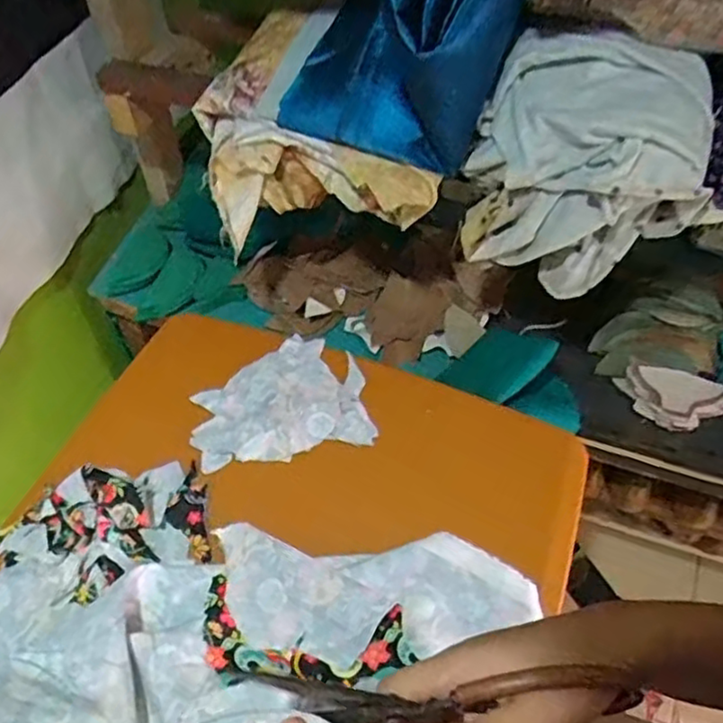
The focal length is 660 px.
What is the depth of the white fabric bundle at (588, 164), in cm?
59.1
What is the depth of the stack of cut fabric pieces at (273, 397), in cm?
68.2
